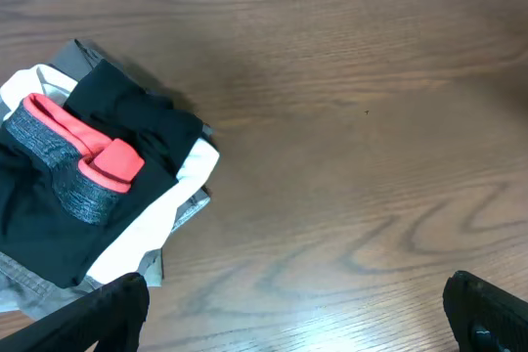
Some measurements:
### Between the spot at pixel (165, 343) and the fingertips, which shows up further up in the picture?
the fingertips

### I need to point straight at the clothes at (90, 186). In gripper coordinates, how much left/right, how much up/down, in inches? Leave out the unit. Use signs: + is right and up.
[-7.7, -2.6]

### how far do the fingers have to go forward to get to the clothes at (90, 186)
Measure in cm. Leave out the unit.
19.1

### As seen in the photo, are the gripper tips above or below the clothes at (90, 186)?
below

